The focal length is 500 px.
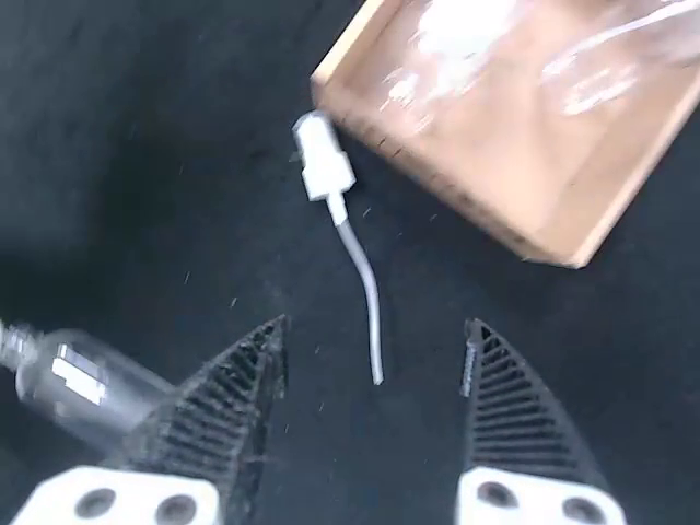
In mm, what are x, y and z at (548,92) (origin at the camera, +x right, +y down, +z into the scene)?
(117, -94, 285)

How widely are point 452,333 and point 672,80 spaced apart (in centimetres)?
17.5

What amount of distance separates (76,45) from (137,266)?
122mm

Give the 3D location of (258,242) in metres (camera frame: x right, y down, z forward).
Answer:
(-0.048, -0.009, 0.281)

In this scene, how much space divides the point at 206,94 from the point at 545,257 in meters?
0.202

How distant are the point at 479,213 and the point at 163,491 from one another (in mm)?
225

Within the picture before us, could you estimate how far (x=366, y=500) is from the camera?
29.9 cm

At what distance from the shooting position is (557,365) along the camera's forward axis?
298 mm

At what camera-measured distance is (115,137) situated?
0.890 feet

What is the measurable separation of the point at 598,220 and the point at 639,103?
8.6cm

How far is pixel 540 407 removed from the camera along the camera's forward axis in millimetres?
94

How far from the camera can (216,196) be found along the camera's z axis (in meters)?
0.277

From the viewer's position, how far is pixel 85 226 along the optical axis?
10.78 inches

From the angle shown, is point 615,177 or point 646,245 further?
point 646,245

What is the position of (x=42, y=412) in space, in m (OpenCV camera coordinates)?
(-0.169, 0.087, 0.279)

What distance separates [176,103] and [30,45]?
0.268ft

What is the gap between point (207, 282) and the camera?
28.1 cm

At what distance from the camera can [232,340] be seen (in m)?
0.284

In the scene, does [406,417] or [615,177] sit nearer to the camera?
[615,177]

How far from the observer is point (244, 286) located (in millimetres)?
282

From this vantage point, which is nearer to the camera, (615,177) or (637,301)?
(615,177)
